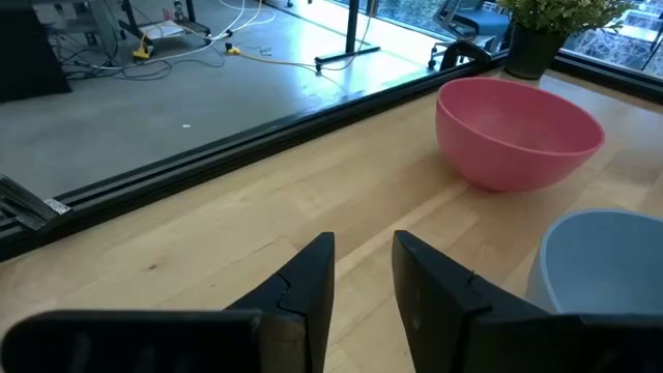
### If the end effector travels 160 mm straight along where it's pointed, does it stop short of the crimson-pink bowl at (x=518, y=132)?
Yes.

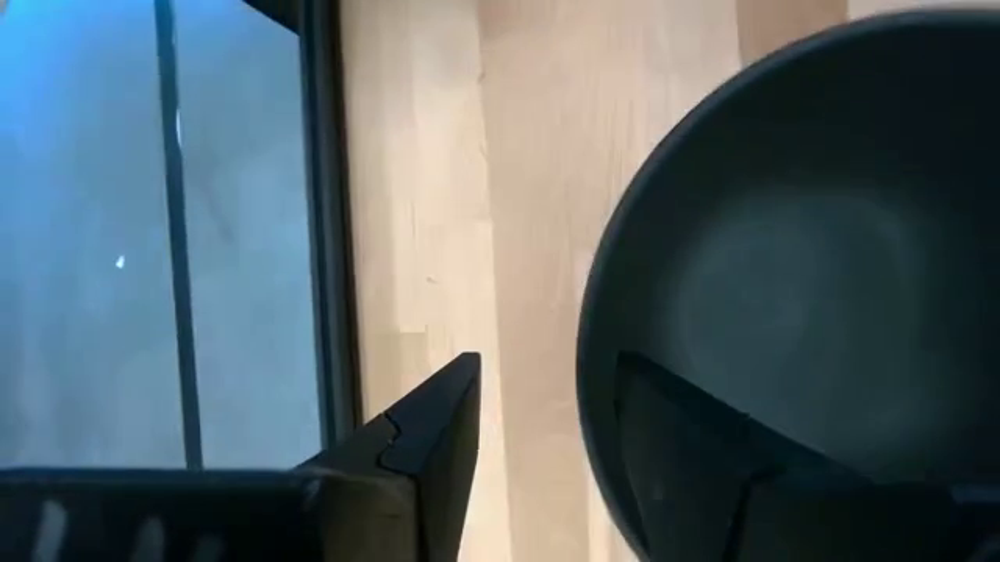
### If the end effector travels 50 mm straight along where it's pointed, does it stop short of the black bowl at (x=813, y=281)?
Yes.

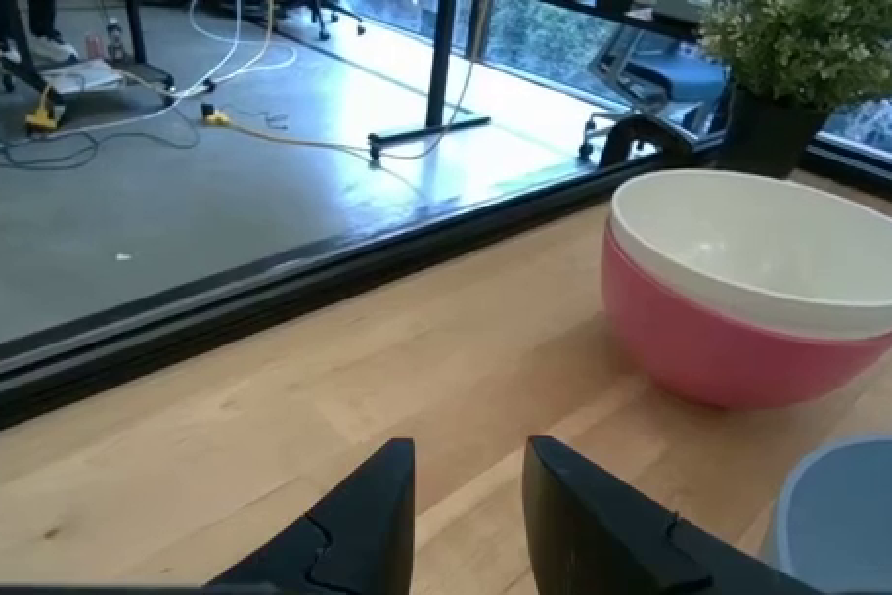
### If the end effector travels 97 mm straight along where it's pointed, does it stop short of the crimson-pink bowl at (x=722, y=353)?
Yes.

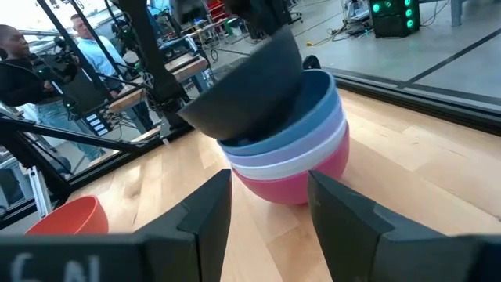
### If the end effector travels 60 mm straight along where it's pointed, does it stop short of the black bowl at (x=249, y=84)?
Yes.

